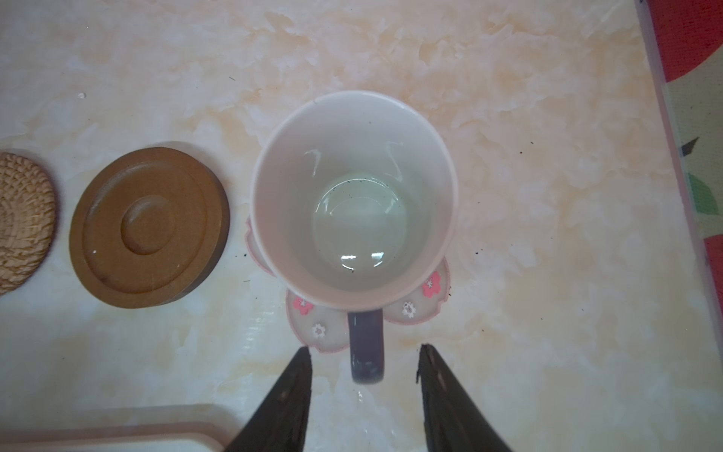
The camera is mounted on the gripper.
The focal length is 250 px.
Q1. is the robot's hand on the left or right of the pink flower coaster located at 320,327 in this shot?
(A) right
(B) left
A1. (A) right

Q2. With respect to the picture, does the pink flower coaster located at 320,327 head down or up to reach the white-inside cup located at 337,135?
(A) down
(B) up
A2. (B) up

Q3. Choose right or left: which side of the white-inside cup located at 337,135 is the gripper on in the image?
(A) left
(B) right
A3. (B) right

